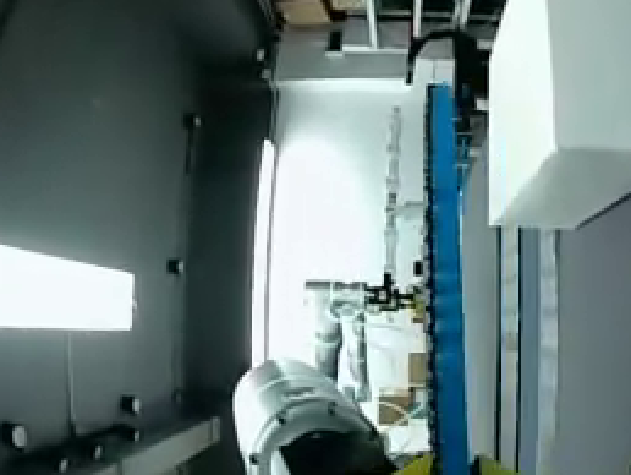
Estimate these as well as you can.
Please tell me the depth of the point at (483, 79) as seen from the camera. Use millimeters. Its depth is about 3493 millimeters.
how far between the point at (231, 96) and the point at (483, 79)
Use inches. Roughly 109.5 inches.
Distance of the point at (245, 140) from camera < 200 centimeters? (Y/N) N
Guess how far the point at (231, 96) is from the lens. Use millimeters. The depth is 5277 millimeters.
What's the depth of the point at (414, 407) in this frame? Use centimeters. Depth: 418.3 centimeters.
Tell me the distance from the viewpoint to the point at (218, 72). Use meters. It's about 5.331 meters away.
